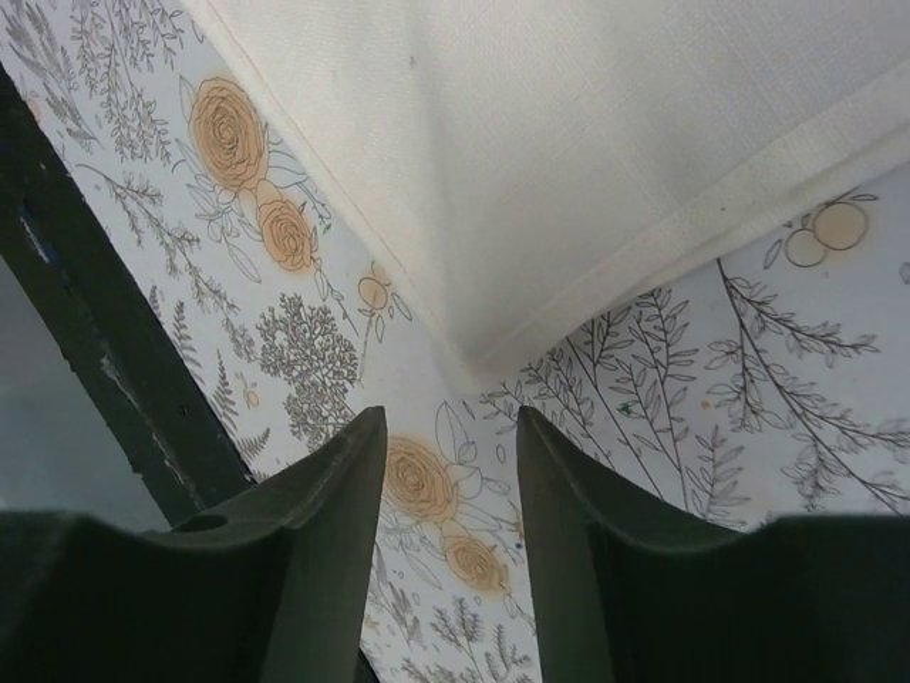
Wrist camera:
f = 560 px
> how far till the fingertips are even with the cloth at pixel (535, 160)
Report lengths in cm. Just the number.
5.1
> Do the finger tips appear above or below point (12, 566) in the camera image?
above
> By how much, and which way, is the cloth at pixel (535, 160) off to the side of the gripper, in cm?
2.2 right
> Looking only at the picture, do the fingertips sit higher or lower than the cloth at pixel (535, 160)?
lower
